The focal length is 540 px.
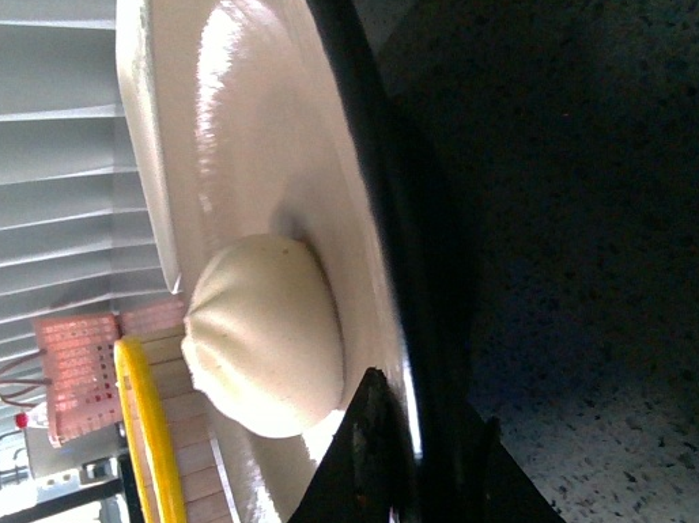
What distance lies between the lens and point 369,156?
0.203 ft

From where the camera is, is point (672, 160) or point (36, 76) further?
point (36, 76)

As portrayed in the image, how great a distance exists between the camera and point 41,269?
3.531 feet

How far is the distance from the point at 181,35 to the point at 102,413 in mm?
1146

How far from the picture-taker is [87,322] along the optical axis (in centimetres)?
120.3

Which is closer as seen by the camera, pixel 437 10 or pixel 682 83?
pixel 682 83

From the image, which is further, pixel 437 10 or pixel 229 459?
pixel 229 459

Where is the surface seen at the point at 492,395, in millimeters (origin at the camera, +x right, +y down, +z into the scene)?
(39, 37, 147)

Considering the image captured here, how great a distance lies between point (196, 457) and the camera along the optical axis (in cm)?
33.3

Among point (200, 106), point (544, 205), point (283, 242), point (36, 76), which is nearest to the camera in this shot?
point (544, 205)

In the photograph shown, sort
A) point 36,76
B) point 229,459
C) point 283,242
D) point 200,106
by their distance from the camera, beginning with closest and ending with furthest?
point 283,242
point 200,106
point 229,459
point 36,76

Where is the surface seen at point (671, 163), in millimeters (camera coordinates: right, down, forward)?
(56, -17, 95)

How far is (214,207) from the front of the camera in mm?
219

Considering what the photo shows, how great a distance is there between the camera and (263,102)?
0.159 m

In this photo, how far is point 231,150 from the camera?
0.190m

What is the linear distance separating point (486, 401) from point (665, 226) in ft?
0.237

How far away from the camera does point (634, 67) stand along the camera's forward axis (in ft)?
0.319

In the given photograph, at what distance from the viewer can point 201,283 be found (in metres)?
0.154

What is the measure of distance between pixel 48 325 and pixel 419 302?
1290 mm

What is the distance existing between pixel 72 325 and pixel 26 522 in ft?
1.981

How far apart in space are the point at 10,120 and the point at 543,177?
0.736m

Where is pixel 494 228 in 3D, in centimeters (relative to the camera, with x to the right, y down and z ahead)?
(3.6, -0.8, 13.6)

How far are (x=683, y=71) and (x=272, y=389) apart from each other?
4.37 inches
